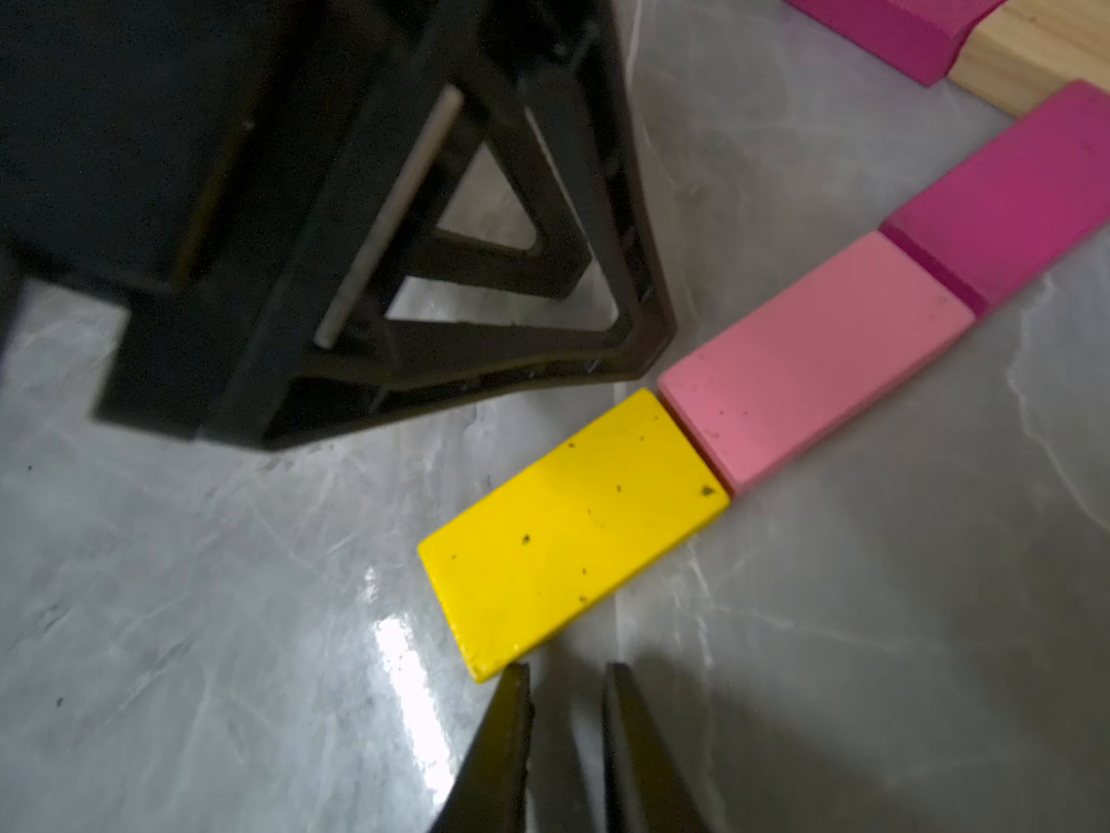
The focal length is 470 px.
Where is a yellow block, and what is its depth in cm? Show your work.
Location: (575, 527)
Edge pixels: (446, 618), (691, 445)
Size in pixels = √((691 − 446)² + (618 − 445)²) = 300 px
Real size ≈ 6.0 cm
Distance = focal length × real size ÷ size in pixels = 470 × 6.0 ÷ 300 = 9.4 cm
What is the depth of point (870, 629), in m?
0.10
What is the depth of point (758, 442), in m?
0.10
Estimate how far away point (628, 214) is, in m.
0.08
